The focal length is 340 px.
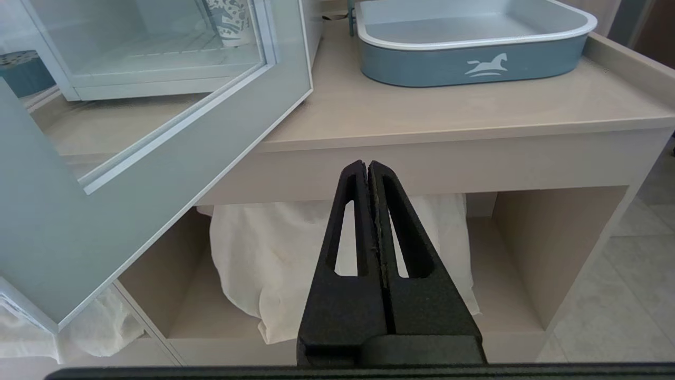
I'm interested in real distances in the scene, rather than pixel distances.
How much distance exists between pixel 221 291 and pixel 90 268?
65.4 cm

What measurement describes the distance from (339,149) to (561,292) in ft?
1.737

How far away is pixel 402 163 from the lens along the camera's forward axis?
1.407 feet

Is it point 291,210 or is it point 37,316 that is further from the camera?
point 291,210

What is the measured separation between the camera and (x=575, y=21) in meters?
0.524

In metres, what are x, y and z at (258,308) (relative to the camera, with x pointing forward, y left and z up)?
(0.757, 0.180, -0.263)

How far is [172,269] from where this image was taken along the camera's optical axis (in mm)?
792

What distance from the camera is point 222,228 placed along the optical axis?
0.654 metres

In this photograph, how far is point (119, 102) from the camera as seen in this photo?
0.531 m

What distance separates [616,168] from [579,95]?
0.105 meters

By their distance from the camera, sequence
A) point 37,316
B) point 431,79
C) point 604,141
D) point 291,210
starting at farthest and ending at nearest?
1. point 291,210
2. point 431,79
3. point 604,141
4. point 37,316

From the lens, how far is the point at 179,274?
820 mm

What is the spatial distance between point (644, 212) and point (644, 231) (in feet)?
0.365

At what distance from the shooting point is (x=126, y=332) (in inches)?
29.60

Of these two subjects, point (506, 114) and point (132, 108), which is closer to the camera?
point (506, 114)

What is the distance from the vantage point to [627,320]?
1.093 metres

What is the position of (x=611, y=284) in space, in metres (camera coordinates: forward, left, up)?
(1.184, -0.946, -0.332)

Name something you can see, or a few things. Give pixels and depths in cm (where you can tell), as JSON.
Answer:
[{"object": "blue-grey tray", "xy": [464, 58], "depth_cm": 46.3}, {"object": "door", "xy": [158, 136]}]
